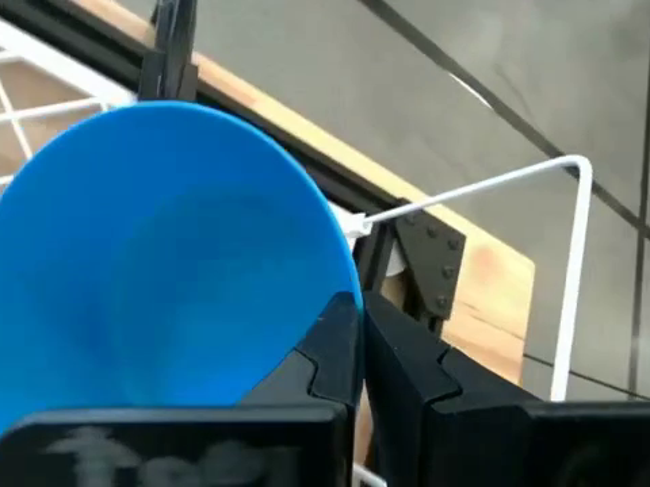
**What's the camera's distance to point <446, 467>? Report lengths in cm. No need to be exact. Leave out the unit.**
6

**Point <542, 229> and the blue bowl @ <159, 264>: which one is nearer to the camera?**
blue bowl @ <159, 264>

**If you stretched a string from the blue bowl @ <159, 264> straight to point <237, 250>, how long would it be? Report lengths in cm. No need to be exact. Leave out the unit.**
3

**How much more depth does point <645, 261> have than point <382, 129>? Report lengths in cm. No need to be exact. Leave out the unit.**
84

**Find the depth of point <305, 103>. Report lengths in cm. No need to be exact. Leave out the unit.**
128

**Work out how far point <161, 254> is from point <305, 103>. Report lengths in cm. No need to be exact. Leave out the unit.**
120

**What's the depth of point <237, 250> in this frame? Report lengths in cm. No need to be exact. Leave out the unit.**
14

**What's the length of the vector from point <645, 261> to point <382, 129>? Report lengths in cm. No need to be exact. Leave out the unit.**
176

